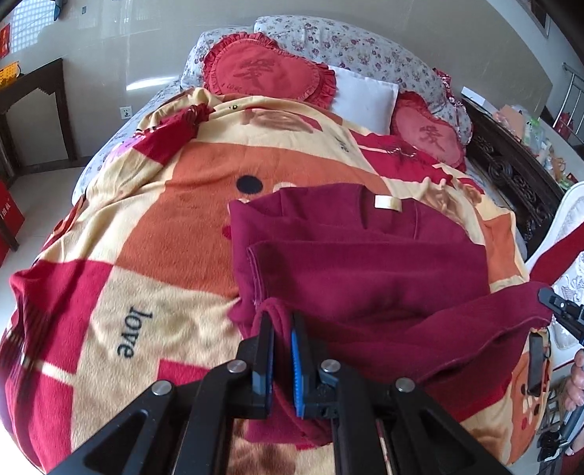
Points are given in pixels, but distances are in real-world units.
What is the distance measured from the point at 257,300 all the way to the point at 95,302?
0.170 meters

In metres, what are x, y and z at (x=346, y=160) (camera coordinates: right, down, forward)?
(0.095, -0.133, 0.397)

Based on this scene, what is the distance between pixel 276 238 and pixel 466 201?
0.483 meters

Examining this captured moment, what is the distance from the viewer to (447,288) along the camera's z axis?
28.2 cm

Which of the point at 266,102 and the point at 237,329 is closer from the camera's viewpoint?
the point at 237,329

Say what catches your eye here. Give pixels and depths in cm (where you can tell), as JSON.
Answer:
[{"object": "blanket", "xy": [139, 231], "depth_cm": 24.2}, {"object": "wall", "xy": [139, 38]}]

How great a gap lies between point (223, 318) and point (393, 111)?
0.978 meters

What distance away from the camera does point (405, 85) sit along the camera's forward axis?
80.1 centimetres

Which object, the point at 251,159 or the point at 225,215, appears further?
the point at 251,159

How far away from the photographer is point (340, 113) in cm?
71.2

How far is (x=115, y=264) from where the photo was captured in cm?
20.9

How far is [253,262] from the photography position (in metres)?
0.232

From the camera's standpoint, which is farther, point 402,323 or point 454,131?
point 454,131

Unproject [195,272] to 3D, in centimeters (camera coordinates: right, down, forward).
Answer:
(-10.3, 3.6, 24.2)

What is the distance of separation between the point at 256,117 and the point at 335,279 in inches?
13.35

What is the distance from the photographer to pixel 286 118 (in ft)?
1.417

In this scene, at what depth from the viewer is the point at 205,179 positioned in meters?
0.306

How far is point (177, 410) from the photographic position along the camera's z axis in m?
0.056
